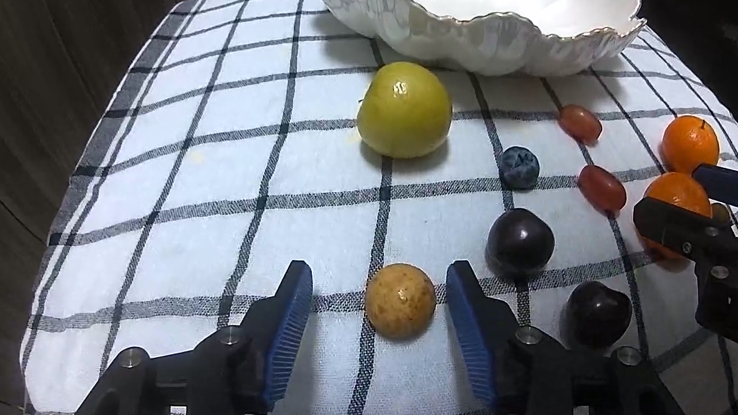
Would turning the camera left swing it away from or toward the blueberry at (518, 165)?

away from

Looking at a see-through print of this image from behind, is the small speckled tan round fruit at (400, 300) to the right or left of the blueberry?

right

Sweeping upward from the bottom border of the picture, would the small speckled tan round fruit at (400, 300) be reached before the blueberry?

yes

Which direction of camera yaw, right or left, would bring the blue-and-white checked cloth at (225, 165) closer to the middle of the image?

left

